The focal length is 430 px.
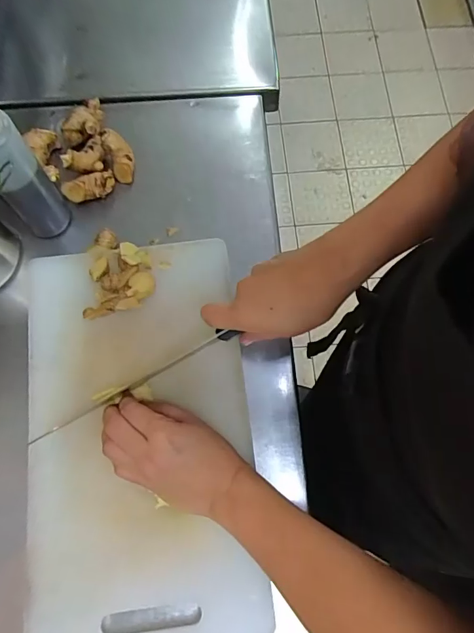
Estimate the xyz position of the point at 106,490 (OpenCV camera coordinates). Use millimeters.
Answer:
(-120, 160, 398)

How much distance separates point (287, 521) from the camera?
12.46 inches

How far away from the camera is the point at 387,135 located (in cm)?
149.7

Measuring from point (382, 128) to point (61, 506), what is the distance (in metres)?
1.542

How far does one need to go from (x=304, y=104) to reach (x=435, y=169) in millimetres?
1388

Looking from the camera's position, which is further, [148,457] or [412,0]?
[412,0]

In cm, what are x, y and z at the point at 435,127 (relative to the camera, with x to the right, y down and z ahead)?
(68.9, -65.5, 149.9)

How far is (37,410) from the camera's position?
41.0 centimetres

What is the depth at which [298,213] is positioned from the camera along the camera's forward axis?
1415 millimetres

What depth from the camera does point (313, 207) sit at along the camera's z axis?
1.425m

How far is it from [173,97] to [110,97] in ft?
0.255

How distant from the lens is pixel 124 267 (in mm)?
438

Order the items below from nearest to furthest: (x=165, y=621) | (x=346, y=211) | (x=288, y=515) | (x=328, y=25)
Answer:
(x=288, y=515)
(x=165, y=621)
(x=346, y=211)
(x=328, y=25)

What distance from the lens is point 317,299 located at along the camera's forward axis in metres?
0.337

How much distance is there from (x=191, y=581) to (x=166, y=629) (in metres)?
0.042

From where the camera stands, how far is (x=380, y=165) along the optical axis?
4.845ft

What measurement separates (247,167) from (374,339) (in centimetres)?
27.7

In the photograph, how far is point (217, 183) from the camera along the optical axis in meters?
0.515

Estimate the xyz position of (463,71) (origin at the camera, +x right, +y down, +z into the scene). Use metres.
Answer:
(0.817, -0.886, 1.563)

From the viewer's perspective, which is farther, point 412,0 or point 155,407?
point 412,0

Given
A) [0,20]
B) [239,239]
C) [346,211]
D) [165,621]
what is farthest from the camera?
[346,211]

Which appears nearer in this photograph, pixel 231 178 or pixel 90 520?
pixel 90 520

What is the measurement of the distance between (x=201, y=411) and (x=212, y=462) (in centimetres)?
7.4
